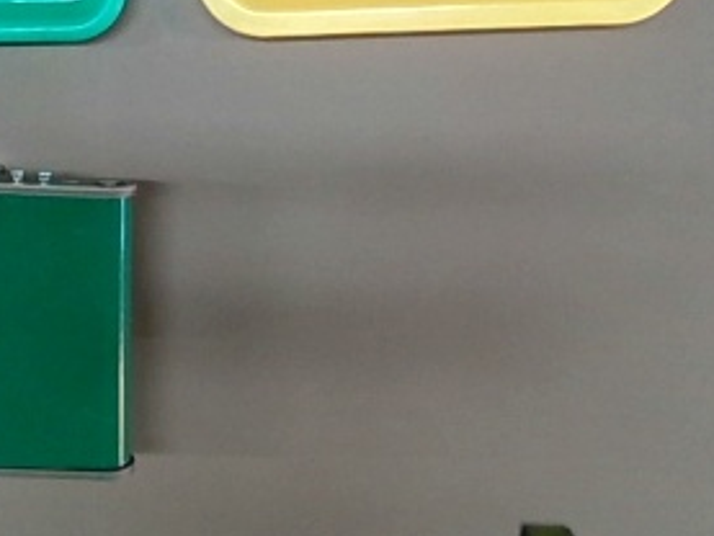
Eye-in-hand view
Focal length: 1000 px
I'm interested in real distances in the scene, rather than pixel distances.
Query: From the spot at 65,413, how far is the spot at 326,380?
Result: It comes to 15.5 cm.
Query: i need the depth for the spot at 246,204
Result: Roughly 57.2 cm from the viewpoint.
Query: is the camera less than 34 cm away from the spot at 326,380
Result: no
